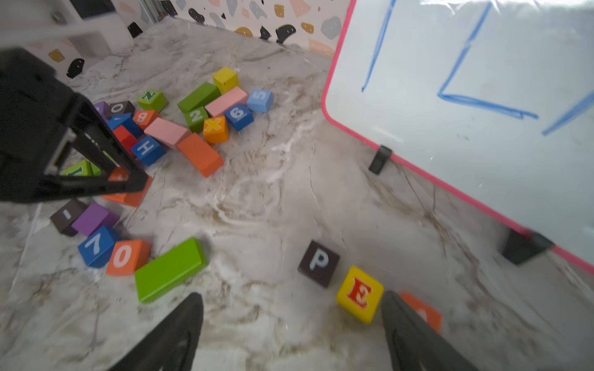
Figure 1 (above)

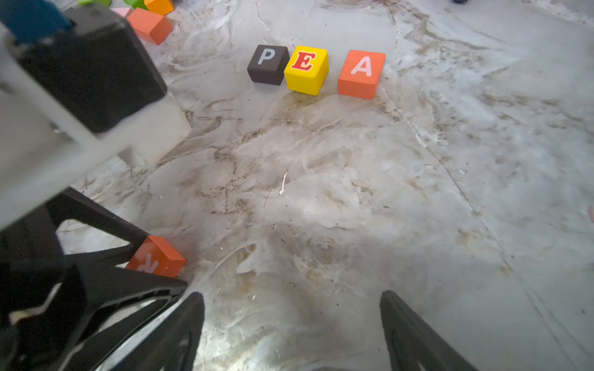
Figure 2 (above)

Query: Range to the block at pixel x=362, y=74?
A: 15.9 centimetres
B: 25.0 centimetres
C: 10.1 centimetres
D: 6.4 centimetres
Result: A
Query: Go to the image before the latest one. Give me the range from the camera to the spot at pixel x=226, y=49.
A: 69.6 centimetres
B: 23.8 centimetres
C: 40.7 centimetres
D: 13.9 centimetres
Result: C
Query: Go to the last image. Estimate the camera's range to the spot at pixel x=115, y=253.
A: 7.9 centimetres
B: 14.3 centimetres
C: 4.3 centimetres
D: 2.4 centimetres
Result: B
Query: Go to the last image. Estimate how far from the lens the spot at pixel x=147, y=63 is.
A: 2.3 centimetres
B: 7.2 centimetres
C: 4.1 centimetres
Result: B
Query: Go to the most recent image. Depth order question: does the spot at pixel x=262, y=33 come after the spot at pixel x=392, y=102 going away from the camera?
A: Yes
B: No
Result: A
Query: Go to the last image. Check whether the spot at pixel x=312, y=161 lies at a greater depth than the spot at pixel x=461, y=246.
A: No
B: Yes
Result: B
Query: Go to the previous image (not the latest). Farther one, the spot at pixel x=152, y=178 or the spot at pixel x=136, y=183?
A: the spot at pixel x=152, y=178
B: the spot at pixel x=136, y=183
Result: A
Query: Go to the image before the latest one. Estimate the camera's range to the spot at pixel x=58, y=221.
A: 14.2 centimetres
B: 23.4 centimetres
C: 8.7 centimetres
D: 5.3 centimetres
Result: B
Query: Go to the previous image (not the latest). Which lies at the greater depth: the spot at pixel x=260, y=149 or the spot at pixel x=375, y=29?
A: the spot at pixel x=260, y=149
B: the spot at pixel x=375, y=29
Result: A
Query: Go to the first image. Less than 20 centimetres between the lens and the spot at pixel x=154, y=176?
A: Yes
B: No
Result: B
